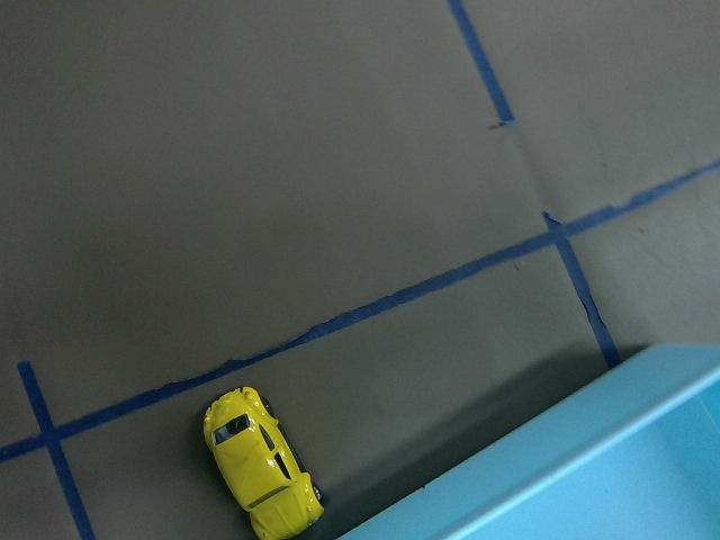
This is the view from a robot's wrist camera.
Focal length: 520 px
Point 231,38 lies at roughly 38.8 cm from the camera.
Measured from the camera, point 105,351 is 37.5 cm away.
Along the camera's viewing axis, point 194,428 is 37.3 cm out.
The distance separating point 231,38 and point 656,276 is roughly 35.9 cm.
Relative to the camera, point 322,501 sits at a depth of 36.9 cm.
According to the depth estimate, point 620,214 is 38.2 cm from the camera.
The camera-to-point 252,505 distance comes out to 33.3 cm.
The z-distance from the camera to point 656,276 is 38.0 cm.
